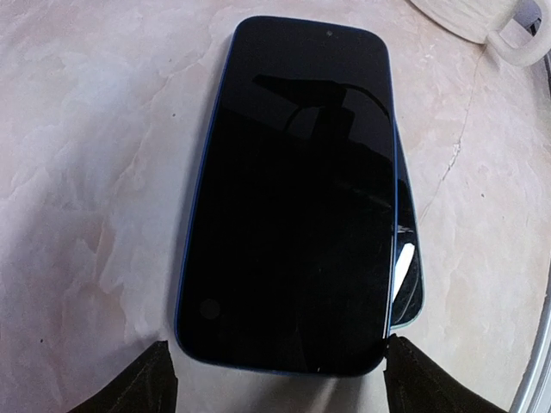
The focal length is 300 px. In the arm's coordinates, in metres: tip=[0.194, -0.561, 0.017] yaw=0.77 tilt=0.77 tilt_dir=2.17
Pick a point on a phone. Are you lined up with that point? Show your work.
Phone: at (287, 268)
Spot straight below the gripper: (280, 357)
Error right in the picture ≈ 0.003 m
Error up in the picture ≈ 0.030 m
Picture right, in the arm's axes = (cos(yaw), sin(yaw)) = (cos(0.77), sin(0.77)) = (0.718, 0.696)
Picture up, in the arm's axes = (-sin(yaw), cos(yaw)) = (-0.696, 0.718)
Move = error right · picture right + error up · picture up = 0.003 · (0.718, 0.696) + 0.030 · (-0.696, 0.718) = (-0.019, 0.024) m
New position = tip + move = (0.194, -0.561) + (-0.019, 0.024) = (0.175, -0.537) m
Distance to move = √((-0.019)² + 0.024²) = 0.031 m
Lined up (within 0.02 m)? 0.031 ≥ 0.02, so no
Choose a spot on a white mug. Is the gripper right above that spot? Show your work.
White mug: at (477, 21)
Spot straight below the gripper: (280, 357)
Error right in the picture ≈ 0.142 m
Error up in the picture ≈ 0.185 m
Picture right, in the arm's axes = (cos(yaw), sin(yaw)) = (cos(0.77), sin(0.77)) = (0.718, 0.696)
Picture up, in the arm's axes = (-sin(yaw), cos(yaw)) = (-0.696, 0.718)
Move = error right · picture right + error up · picture up = 0.142 · (0.718, 0.696) + 0.185 · (-0.696, 0.718) = (-0.027, 0.232) m
New position = tip + move = (0.194, -0.561) + (-0.027, 0.232) = (0.167, -0.329) m
Distance to move = √((-0.027)² + 0.232²) = 0.234 m
Lined up (within 0.02 m)? 0.234 ≥ 0.02, so no
